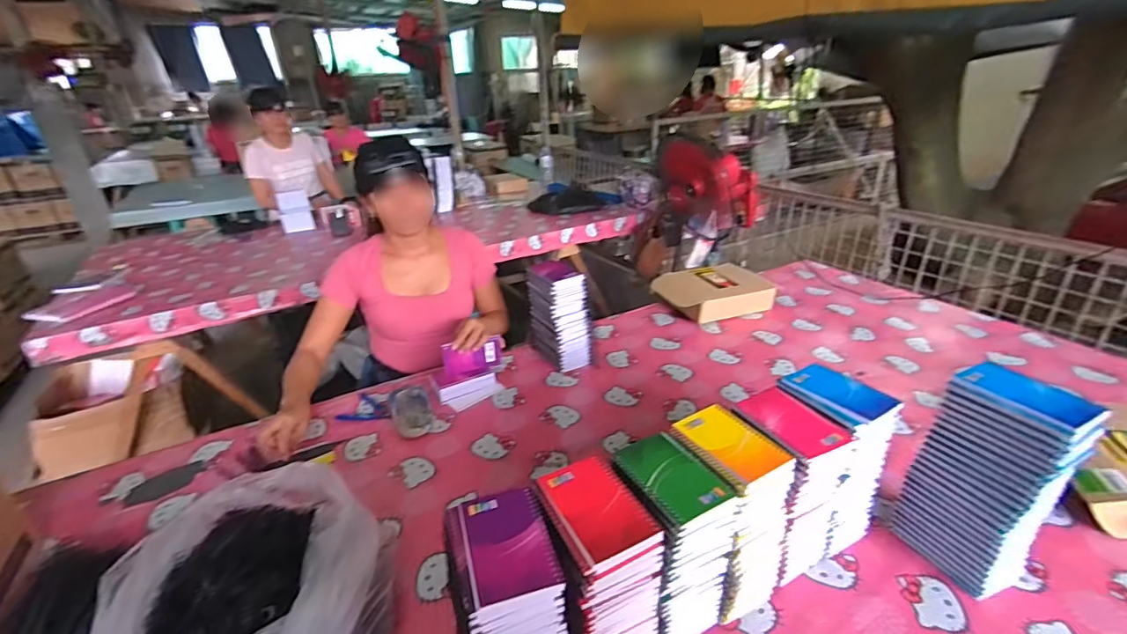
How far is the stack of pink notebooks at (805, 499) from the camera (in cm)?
73.5
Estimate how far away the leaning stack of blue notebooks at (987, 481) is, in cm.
69.4
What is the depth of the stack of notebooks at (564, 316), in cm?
127.2
